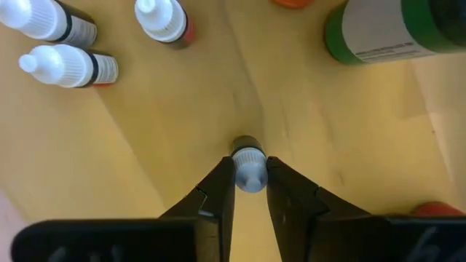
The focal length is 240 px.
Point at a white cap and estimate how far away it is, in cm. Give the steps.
Pixel: (250, 159)
Edges: (248, 147), (252, 192)
Size in the image = √((252 - 248)² + (192 - 147)²) = 45 px
Physical size ≈ 2.0 cm
Distance = focal length × physical size / size in the image = 240 × 2.0 / 45 = 10.7 cm
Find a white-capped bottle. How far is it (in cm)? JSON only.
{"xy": [65, 66], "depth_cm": 9.5}
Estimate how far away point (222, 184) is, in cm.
7.8
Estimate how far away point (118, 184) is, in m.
0.147
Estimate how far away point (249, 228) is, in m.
0.153
